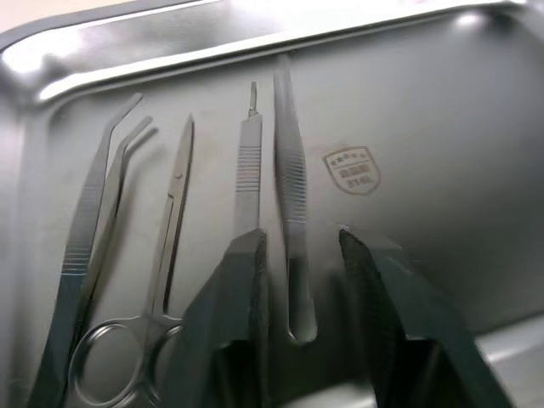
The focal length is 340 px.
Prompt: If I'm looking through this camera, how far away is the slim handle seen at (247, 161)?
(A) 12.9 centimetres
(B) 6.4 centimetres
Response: A

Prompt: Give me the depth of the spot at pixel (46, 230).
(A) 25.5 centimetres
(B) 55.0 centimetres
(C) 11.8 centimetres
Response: C

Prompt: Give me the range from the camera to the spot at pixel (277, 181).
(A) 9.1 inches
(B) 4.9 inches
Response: B

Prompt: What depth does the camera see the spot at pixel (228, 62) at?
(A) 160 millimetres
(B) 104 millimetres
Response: A

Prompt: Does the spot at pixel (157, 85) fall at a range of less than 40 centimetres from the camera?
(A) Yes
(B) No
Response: A

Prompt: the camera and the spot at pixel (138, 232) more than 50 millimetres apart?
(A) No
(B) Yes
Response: B

